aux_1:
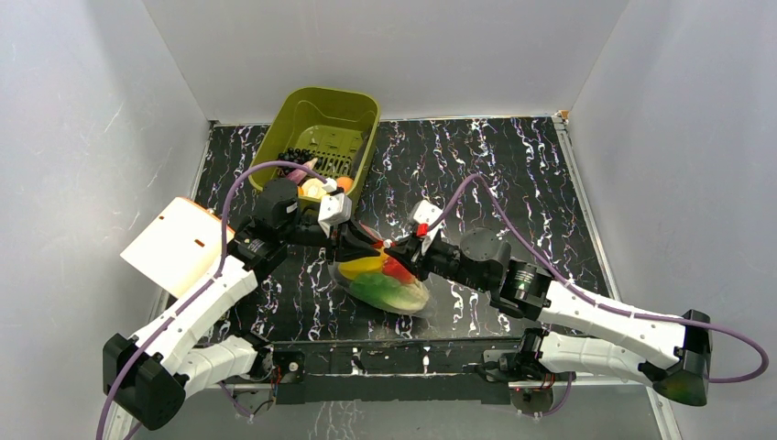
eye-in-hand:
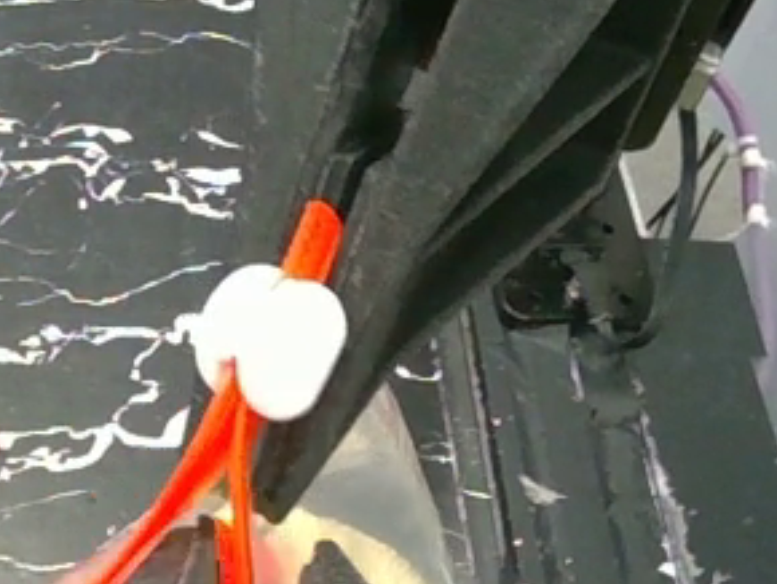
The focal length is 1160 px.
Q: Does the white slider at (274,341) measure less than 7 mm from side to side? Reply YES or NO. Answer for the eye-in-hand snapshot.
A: NO
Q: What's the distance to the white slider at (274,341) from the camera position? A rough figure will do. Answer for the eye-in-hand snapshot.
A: approx. 133 mm
